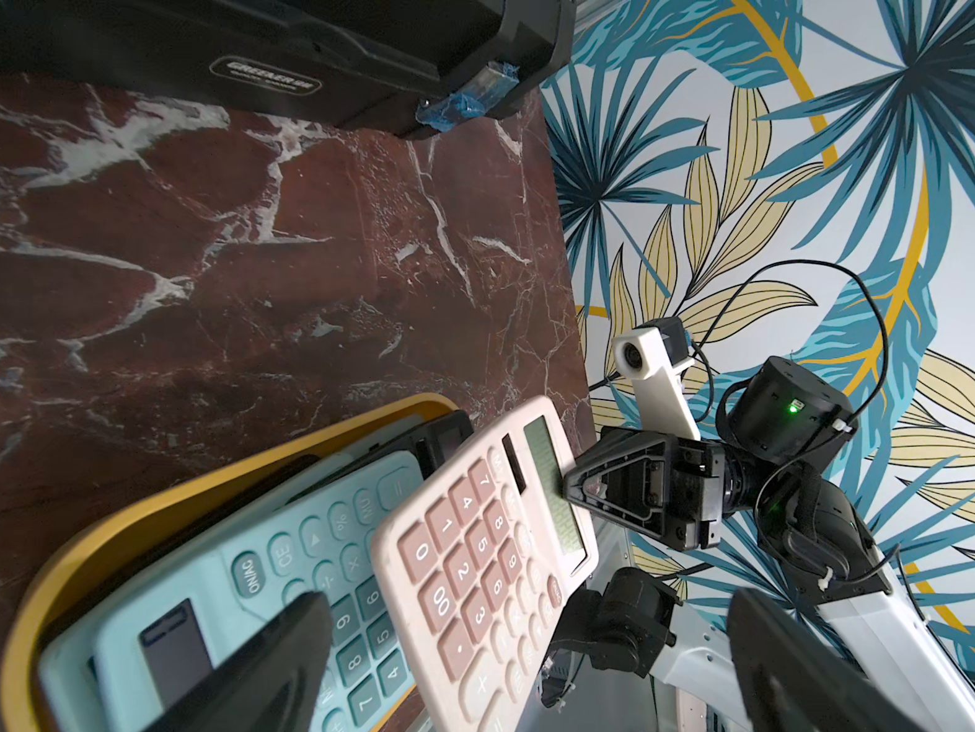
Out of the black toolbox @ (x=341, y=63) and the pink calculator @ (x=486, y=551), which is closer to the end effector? the pink calculator
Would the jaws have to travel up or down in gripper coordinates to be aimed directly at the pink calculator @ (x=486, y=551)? down
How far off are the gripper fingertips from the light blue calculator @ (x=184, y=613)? 14.6cm
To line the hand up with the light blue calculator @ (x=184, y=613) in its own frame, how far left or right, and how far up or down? left by 12.8cm, down by 5.7cm
